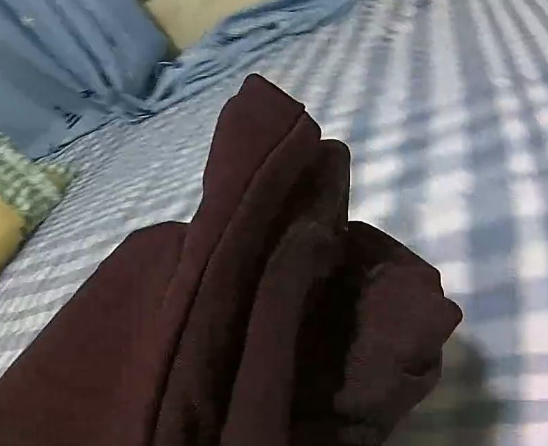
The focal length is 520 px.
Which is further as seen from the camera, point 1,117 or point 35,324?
point 1,117

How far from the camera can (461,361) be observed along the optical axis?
228 mm

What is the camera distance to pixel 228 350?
0.092 metres

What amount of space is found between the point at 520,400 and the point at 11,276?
0.754 metres

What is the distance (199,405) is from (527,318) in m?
0.193

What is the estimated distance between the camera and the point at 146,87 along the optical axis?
1.175m

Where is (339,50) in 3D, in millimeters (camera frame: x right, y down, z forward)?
(106, -272, 783)

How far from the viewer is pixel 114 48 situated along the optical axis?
1.093 m

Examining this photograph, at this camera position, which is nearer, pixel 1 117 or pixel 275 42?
pixel 275 42

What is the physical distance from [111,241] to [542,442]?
0.535 meters

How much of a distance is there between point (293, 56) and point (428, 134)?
1.715 ft

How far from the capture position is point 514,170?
12.88 inches

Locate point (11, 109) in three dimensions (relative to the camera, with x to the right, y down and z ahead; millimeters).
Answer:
(-778, -373, 1416)

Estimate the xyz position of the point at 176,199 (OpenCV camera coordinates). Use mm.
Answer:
(-113, -28, 601)

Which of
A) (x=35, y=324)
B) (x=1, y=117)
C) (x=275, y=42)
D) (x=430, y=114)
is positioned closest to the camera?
(x=430, y=114)

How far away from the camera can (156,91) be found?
45.48 inches

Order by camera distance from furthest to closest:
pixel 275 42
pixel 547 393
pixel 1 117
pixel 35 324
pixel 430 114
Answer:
pixel 1 117
pixel 275 42
pixel 35 324
pixel 430 114
pixel 547 393

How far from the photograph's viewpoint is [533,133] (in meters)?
0.351

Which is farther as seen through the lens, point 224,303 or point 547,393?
point 547,393

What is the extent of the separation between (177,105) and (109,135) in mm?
283

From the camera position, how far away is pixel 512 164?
13.12 inches

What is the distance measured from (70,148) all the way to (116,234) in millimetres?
862

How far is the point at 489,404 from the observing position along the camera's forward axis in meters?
0.202
